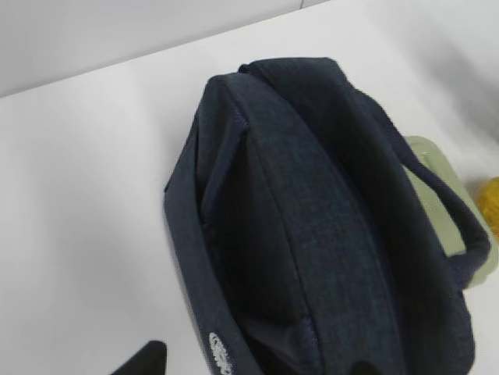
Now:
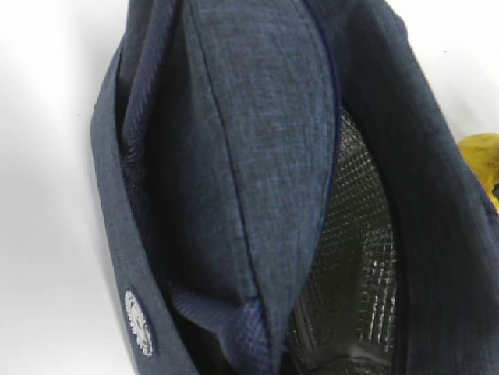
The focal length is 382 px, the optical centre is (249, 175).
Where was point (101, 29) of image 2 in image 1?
[174, 109]
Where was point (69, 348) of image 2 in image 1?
hidden
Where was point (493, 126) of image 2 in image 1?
out of view
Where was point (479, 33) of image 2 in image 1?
out of view
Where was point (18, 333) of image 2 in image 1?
[113, 343]
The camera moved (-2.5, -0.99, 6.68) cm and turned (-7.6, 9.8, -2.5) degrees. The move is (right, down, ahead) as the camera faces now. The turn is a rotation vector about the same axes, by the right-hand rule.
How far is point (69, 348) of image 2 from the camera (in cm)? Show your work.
Same point in image 1: hidden, so can't triangulate
Depth by eye ≈ 25.7 cm
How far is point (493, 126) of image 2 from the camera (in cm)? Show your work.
Same point in image 1: out of view, so can't triangulate
Depth by eye ≈ 45.4 cm
